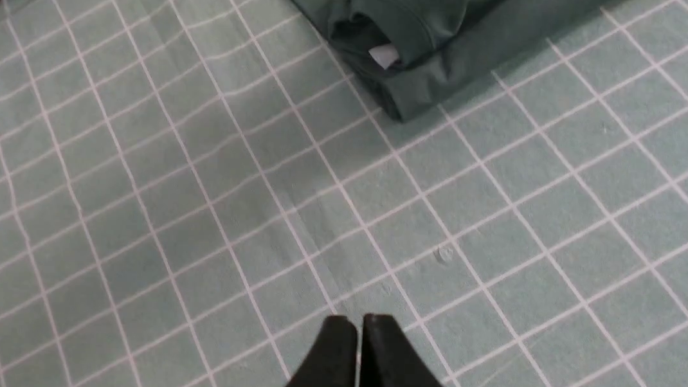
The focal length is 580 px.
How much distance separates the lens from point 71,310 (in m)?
0.43

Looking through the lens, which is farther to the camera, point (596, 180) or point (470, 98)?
point (470, 98)

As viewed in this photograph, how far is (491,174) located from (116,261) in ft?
0.93

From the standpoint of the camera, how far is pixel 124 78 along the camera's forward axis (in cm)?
50.3

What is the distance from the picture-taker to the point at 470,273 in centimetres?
38.5

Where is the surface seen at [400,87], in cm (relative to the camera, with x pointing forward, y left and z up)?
(41.7, -4.1, 7.6)

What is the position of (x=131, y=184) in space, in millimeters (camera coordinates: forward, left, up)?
(460, 167, 7)

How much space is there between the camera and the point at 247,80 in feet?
1.57

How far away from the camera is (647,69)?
0.42 metres

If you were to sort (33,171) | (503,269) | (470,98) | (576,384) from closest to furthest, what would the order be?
1. (576,384)
2. (503,269)
3. (470,98)
4. (33,171)

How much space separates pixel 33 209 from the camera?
1.533ft

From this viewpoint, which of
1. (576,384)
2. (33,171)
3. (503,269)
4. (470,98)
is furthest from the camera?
(33,171)

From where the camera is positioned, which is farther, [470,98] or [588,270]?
[470,98]

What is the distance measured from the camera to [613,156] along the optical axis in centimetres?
39.9

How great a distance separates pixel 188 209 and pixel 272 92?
0.375 ft

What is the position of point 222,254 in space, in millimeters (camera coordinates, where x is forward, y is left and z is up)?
(423, 89, -44)

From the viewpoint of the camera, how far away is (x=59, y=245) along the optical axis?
45.0 centimetres

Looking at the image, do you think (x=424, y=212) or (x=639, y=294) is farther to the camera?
(x=424, y=212)

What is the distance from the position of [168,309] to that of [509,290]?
23.7 centimetres

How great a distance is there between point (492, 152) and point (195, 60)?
25.8cm

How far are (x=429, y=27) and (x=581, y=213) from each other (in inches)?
6.49

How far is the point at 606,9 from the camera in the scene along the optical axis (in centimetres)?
44.4

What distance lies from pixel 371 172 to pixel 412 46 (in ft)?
0.30
